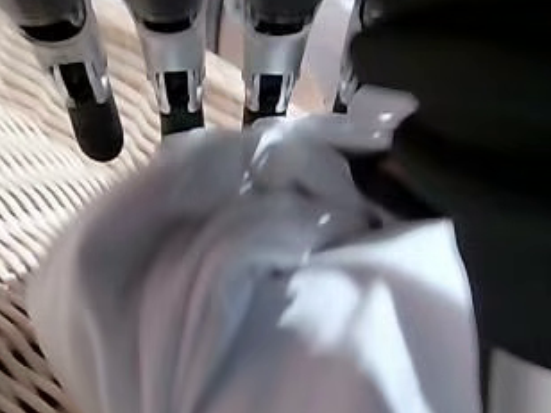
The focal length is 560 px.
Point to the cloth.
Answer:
(201, 317)

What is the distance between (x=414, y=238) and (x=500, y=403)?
5.5cm

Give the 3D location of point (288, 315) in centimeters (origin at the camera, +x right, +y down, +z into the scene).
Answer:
(0.3, 2.1, 10.7)

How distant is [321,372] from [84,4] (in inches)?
3.21

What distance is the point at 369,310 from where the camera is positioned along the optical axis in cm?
10.8

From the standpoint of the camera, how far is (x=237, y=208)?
0.126 m

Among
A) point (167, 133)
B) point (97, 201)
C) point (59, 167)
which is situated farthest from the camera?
point (59, 167)

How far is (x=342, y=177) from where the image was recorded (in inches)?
5.44

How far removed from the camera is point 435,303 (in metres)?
0.111

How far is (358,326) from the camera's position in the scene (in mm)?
105

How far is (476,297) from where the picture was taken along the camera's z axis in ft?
0.216

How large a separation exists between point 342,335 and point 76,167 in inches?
6.54

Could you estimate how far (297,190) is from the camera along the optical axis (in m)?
0.134

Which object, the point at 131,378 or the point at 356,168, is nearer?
the point at 131,378

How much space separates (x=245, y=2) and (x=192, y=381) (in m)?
0.079

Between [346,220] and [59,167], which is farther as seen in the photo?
[59,167]

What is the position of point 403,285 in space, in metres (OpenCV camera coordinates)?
(0.025, 0.016, 0.114)

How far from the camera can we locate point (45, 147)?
23.4cm
